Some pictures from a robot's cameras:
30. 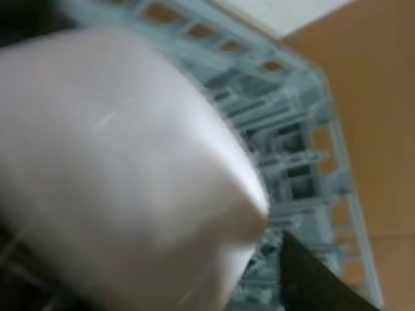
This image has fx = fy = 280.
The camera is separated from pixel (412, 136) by 42.4 centimetres.
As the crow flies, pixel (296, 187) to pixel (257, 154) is 6.7 centimetres.
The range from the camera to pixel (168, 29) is 20.3 centimetres.
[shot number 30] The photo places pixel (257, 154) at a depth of 36.9 centimetres.
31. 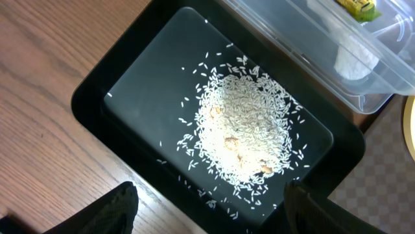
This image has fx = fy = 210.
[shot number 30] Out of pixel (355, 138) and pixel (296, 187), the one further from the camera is pixel (355, 138).
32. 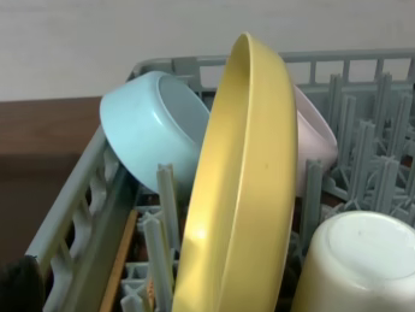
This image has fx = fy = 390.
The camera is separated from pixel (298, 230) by 32.1 centimetres.
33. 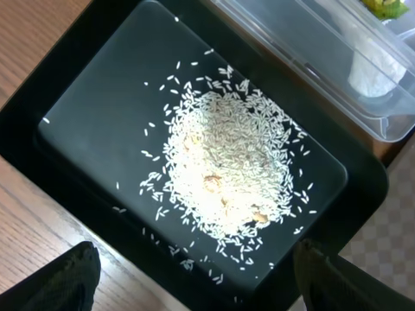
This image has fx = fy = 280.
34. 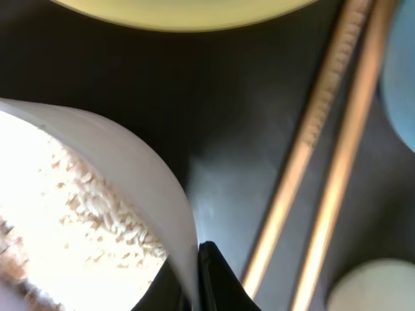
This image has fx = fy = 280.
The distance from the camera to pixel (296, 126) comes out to 12.3 centimetres.
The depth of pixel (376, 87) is 11.8 centimetres.
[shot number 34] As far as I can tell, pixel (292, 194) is 13.3 centimetres from the camera.
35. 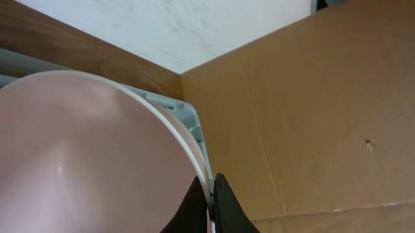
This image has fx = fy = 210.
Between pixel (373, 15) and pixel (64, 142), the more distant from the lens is pixel (373, 15).
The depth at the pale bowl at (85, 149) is 13.9 centimetres.
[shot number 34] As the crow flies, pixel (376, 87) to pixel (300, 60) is 3.4 centimetres.
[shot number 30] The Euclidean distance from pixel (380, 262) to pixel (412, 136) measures 21.3 centimetres.
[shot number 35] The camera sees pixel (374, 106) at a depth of 40.0 centimetres.
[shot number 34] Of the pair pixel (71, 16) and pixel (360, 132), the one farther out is pixel (360, 132).
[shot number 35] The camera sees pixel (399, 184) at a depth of 38.2 centimetres.
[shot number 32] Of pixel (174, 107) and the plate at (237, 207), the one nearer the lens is the plate at (237, 207).
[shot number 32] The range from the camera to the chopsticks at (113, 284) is 28.2 centimetres.
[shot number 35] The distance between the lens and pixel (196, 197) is 7.1 centimetres.
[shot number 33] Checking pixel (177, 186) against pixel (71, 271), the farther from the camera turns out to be pixel (177, 186).
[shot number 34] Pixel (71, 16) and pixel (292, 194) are 11.9 centimetres apart.
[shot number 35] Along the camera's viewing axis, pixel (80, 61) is 32.2 centimetres out.
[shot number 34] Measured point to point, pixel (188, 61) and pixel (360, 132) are 8.1 centimetres apart.
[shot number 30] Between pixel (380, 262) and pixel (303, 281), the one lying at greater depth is pixel (380, 262).
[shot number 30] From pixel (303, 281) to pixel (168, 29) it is 19.0 centimetres.
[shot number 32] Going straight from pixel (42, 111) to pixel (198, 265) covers 42.1 centimetres.
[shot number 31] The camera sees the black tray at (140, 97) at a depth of 25.3 centimetres.
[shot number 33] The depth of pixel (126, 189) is 24.8 centimetres.
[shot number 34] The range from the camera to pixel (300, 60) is 11.5 centimetres.
